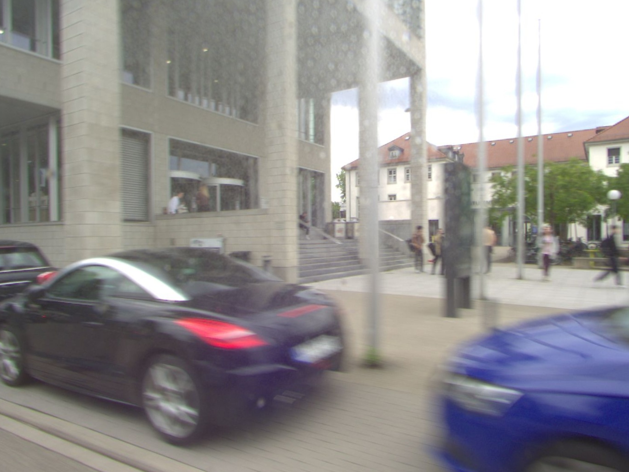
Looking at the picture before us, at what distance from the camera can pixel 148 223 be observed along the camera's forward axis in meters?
14.9

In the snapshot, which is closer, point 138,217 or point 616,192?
point 138,217

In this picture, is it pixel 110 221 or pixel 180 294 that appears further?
pixel 110 221

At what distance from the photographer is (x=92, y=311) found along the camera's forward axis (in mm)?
4031

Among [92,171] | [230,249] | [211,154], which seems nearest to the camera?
[92,171]

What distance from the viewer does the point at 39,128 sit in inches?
563

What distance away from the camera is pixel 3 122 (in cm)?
1411

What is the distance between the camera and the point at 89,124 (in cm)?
761

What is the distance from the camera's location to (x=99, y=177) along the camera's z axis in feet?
25.4

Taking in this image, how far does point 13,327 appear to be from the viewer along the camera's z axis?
4.64 metres

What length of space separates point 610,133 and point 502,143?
2360 cm

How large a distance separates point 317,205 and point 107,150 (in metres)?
16.9

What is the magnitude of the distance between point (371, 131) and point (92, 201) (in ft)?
16.6

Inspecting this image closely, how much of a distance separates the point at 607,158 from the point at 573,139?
19.2 meters

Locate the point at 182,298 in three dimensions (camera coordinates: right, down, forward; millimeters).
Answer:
(-1047, 482, 3632)

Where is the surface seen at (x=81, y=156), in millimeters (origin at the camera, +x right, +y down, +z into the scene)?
(-3840, -1261, 7606)

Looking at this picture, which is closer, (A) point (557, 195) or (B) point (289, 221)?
(B) point (289, 221)

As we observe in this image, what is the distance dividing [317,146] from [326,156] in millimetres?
946

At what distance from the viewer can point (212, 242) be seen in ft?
44.4

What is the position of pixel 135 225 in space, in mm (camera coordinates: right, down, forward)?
(-5663, -333, 14530)

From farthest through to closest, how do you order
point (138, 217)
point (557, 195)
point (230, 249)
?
point (557, 195)
point (138, 217)
point (230, 249)

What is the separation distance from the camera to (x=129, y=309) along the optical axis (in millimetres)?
3615

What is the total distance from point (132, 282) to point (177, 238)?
35.7ft
